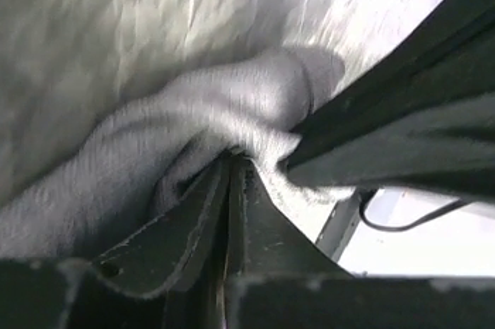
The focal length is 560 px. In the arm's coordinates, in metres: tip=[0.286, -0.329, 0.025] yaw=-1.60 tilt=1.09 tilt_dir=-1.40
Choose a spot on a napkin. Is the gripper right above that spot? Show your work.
Napkin: pixel (212, 113)
Going straight down, the gripper lands at: (230, 168)
Offset right in the picture ~ -0.010 m
Offset up in the picture ~ 0.027 m
Picture right, in the arm's axes = (cos(yaw), sin(yaw)) = (cos(-1.60), sin(-1.60)) = (-0.029, -1.000)
Picture up, in the arm's axes = (-sin(yaw), cos(yaw)) = (1.000, -0.029)
Move = offset right * picture right + offset up * picture up = -0.010 * (-0.029, -1.000) + 0.027 * (1.000, -0.029) = (0.027, 0.009) m
Target = tip + move = (0.286, -0.329) + (0.027, 0.009) = (0.313, -0.320) m
Length of the move = sqrt(0.027**2 + 0.009**2) = 0.028 m
Lined up (within 0.02 m)? 0.028 >= 0.02, so no
